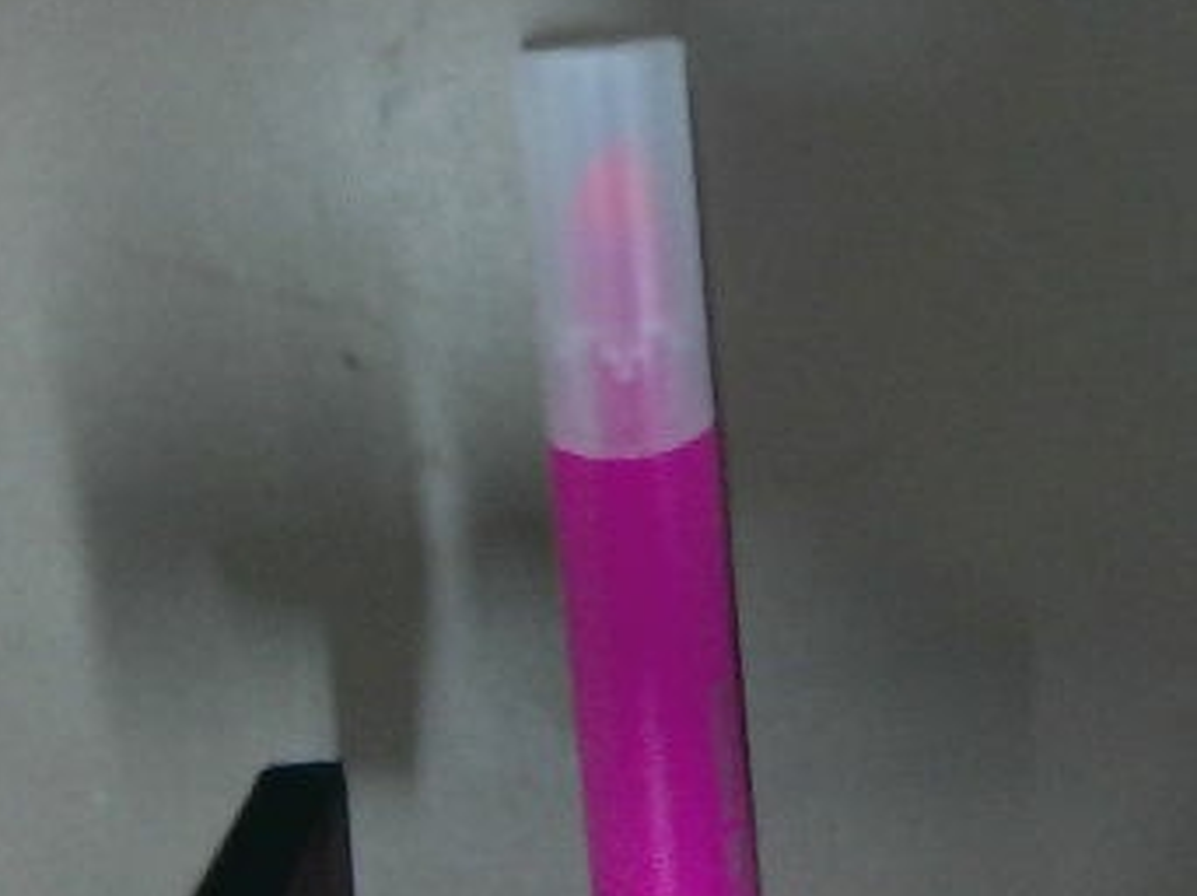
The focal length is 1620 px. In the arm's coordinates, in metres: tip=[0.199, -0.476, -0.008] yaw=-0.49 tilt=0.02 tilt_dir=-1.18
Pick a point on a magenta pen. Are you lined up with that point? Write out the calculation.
Magenta pen: pixel (642, 516)
Going straight down, the gripper lands at: (831, 772)
Error right in the picture ≈ -0.017 m
Error up in the picture ≈ 0.030 m
Picture right, in the arm's axes = (cos(yaw), sin(yaw)) = (cos(-0.49), sin(-0.49)) = (0.882, -0.471)
Picture up, in the arm's axes = (-sin(yaw), cos(yaw)) = (0.471, 0.882)
Move = error right * picture right + error up * picture up = -0.017 * (0.882, -0.471) + 0.030 * (0.471, 0.882) = (-0.001, 0.034) m
Goal = tip + move = (0.199, -0.476) + (-0.001, 0.034) = (0.198, -0.442) m
Length of the move = sqrt((-0.001)^2 + 0.034^2) = 0.034 m
Lined up (within 0.02 m)? 0.034 >= 0.02, so no
